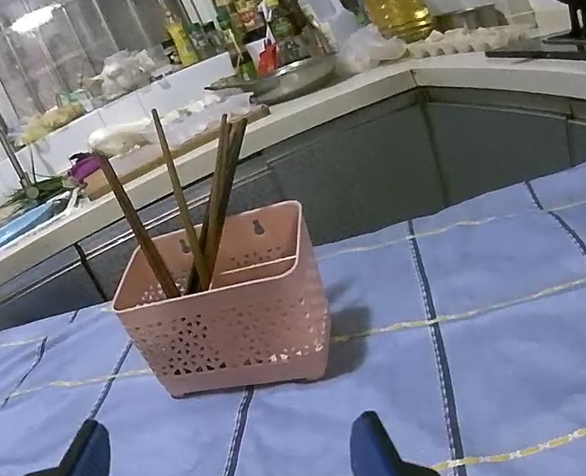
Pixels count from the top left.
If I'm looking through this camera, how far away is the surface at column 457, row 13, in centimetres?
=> 109.3 centimetres
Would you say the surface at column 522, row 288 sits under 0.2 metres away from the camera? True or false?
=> False
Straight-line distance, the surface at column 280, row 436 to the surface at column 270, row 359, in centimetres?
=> 6.4 centimetres
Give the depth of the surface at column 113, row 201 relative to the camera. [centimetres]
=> 78.9 centimetres
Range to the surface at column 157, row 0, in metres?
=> 1.423 metres
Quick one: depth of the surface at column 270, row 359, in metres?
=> 0.376 metres
